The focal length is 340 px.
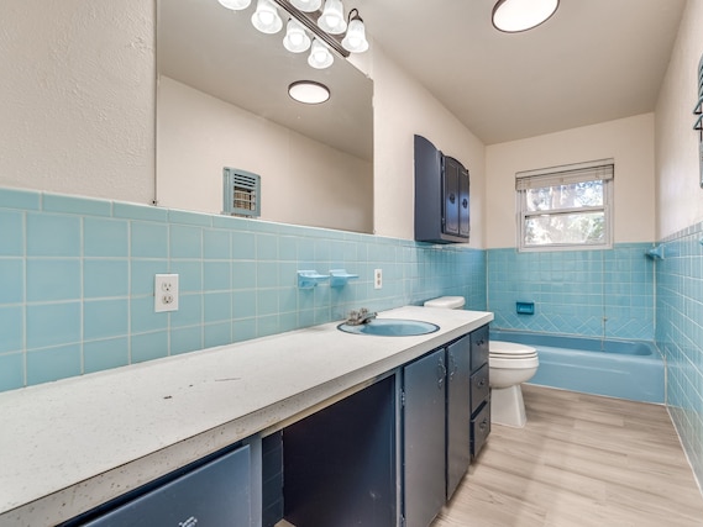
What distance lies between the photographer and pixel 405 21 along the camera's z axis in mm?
1888

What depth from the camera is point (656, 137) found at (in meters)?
2.80

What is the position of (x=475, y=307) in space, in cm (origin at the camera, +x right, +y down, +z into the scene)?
(126, 45, 339)

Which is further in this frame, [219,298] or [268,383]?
[219,298]

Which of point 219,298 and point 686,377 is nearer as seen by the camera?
point 219,298

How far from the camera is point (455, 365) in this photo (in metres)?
1.46

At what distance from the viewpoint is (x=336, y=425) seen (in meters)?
1.22

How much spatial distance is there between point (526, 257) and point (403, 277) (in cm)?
204

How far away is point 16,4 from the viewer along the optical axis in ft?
2.71

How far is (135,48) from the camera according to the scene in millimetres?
1031

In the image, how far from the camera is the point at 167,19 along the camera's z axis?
1103 mm

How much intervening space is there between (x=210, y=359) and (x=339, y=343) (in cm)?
42

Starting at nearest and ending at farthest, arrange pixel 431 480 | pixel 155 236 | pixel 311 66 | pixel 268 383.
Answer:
pixel 268 383 < pixel 155 236 < pixel 431 480 < pixel 311 66

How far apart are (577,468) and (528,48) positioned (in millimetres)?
2453

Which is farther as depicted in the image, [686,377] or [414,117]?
[414,117]

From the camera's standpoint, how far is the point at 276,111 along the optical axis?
149 centimetres

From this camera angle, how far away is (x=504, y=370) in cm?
209

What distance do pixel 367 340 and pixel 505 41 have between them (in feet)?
6.58

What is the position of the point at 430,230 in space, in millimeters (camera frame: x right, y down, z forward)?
(547, -230, 2302)

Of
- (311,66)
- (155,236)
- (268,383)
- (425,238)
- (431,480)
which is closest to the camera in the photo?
(268,383)

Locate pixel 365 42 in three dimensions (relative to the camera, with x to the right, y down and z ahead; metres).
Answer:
(0.07, -1.09, 1.66)

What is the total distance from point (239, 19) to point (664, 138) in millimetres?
2994

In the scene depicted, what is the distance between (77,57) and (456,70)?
7.28ft
